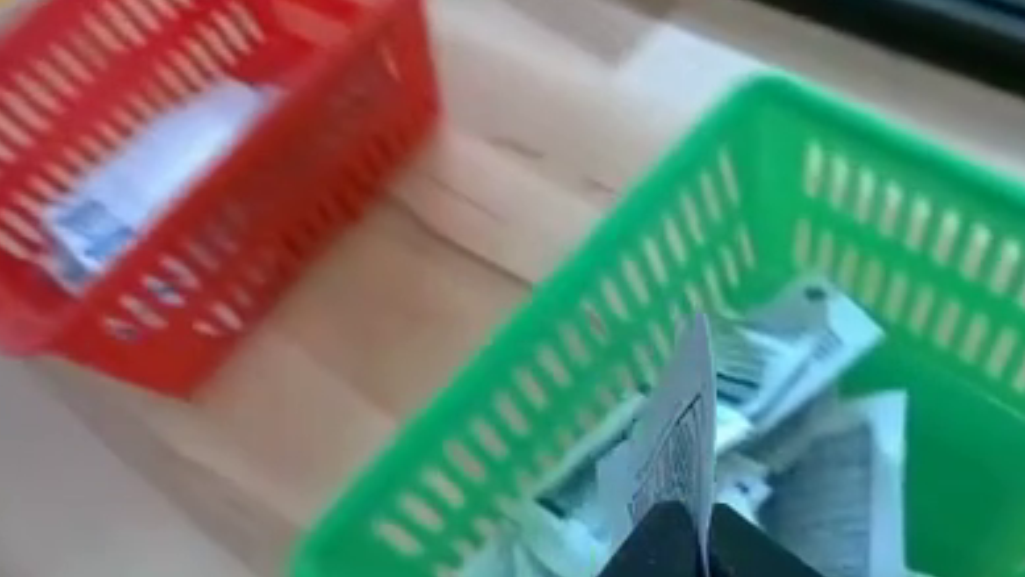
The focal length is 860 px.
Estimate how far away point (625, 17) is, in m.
0.30
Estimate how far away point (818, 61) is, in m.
0.27
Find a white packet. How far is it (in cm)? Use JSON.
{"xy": [125, 193], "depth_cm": 27.8}
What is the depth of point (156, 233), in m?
0.21
